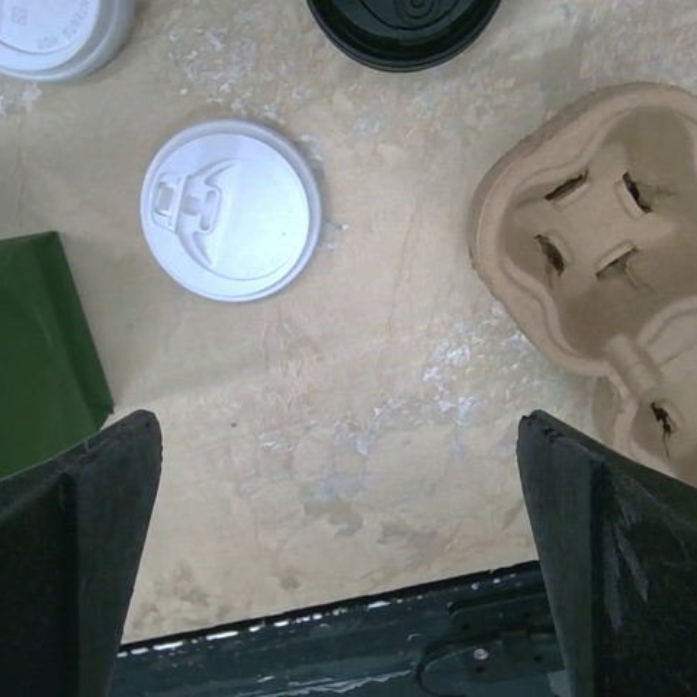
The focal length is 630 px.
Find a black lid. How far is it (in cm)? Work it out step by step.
Pixel: (400, 35)
Edges: (327, 35), (478, 35)
Size in the image = 478 − 327 = 151 px
Actual size ≈ 6.3 cm
Depth = focal length × actual size / size in the image = 630 × 6.3 / 151 = 26.3 cm
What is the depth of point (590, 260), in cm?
29.7
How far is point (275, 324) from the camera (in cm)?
35.2
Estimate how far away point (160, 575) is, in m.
0.431
